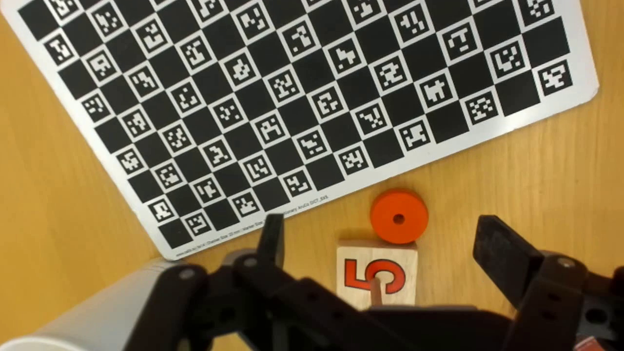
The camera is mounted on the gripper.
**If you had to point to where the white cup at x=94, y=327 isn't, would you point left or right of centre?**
right

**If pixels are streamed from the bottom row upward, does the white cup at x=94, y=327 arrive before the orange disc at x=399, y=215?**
yes

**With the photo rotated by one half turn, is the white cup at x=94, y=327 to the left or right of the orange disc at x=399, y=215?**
right

